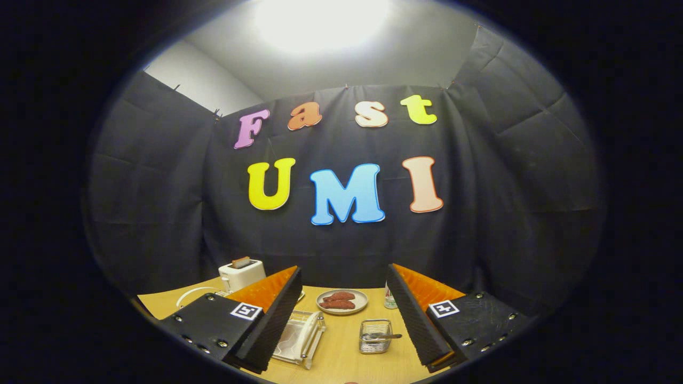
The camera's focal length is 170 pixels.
Query: How much more remote from the camera is the spot at (237, 88) than the white toaster at pixel (241, 273)?
[A] 241.1 centimeters [B] 93.4 centimeters [C] 150.1 centimeters [D] 387.4 centimeters
Result: B
Query: Determine whether the spot at (365, 154) is positioned farther from the camera than the white plate at pixel (349, 309).
[A] No [B] Yes
Result: B
Query: How far does the white plate at pixel (349, 309) sit from the white toaster at pixel (241, 273)?
[A] 8.8 centimeters [B] 15.0 centimeters [C] 25.4 centimeters [D] 43.1 centimeters
Result: D
Query: What depth does the camera see the spot at (257, 192) at?
[A] 29.1 centimeters [B] 87.7 centimeters [C] 50.5 centimeters [D] 152.4 centimeters
Result: B
Query: What's the depth of the spot at (290, 188) in this frame?
[A] 182.1 centimeters [B] 86.0 centimeters
Result: B
Query: How far off is the spot at (381, 134) from whoever took this picture?
[A] 86.1 centimeters [B] 59.1 centimeters [C] 125.2 centimeters
Result: A
Query: Check: the spot at (397, 159) nearer than 40 centimeters to camera?
[A] Yes [B] No
Result: B
Query: The spot at (365, 154) to the spot at (257, 192), how far?
[A] 44.4 centimeters [B] 122.8 centimeters [C] 62.3 centimeters [D] 87.5 centimeters
Result: C
